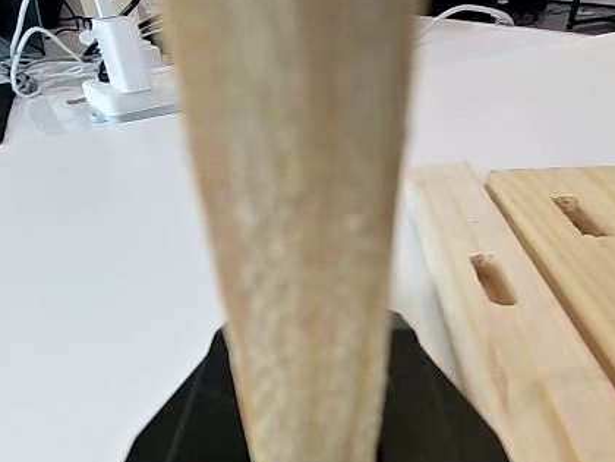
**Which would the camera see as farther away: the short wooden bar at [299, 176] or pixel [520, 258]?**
pixel [520, 258]

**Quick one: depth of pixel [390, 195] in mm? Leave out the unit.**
39

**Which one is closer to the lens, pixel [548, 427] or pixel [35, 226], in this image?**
pixel [548, 427]

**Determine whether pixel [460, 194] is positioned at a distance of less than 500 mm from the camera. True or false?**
True.

